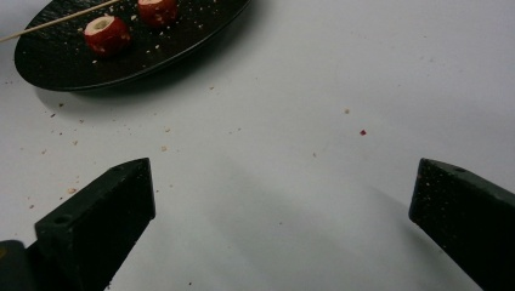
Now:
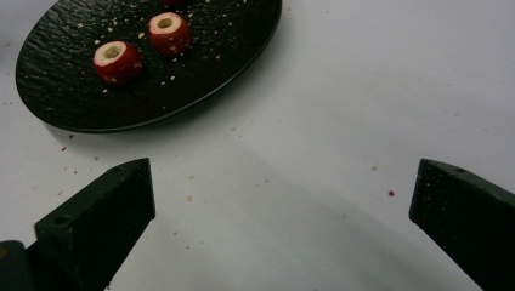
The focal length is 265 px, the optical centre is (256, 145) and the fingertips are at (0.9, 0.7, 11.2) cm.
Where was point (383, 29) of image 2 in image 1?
out of view
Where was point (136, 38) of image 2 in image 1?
[129, 20]
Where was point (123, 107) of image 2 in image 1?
[108, 71]
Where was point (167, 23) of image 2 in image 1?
out of view
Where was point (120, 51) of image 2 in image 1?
[109, 23]
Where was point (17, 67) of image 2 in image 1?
[17, 46]
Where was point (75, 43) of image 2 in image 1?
[74, 27]
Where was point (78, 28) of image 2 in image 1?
[77, 16]
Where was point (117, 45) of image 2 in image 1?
[107, 19]
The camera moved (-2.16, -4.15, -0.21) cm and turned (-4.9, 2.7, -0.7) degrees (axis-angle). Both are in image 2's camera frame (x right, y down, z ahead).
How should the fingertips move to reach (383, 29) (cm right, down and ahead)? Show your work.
Same point in image 1: out of view, so can't triangulate
Estimated depth: about 19.0 cm
Right of the camera = (x - centre x) * depth / focal length = (383 - 256) * 19.0 / 265 = 9.1 cm
Down from the camera = (y - centre y) * depth / focal length = (29 - 145) * 19.0 / 265 = -8.3 cm
Offset = (right, down, depth) - fingertips = (9.1, -8.3, 19.0) - (0.9, 0.7, 11.2) = (8.2, -9.0, 7.8) cm
Between the fingers? no
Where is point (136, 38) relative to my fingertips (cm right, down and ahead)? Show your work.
Same point in image 1: (129, 20)
Lens distortion: small
Without the rotation = (129, 20) rotated by (4.9, -2.7, 0.7) degrees = (109, -14)
Shift in y = -14 - 38 = -52 px
Pixels from centre = -14 - 145 = -159 px
Depth = (focal length * move down - pixels from centre * move ahead) / shift = (265 * (-4.15) - (-159) * (-0.21)) / (-52) = (-1099.75 - 33.39) / (-52) = -1133.14 / (-52) = 21.8 cm
Right of the camera: about -9.9 cm
Down from the camera: about -8.9 cm
Offset = (right, down, depth) - fingertips = (-9.9, -8.9, 21.8) - (0.9, 0.7, 11.2) = (-10.8, -9.6, 10.6) cm
Between the fingers? no
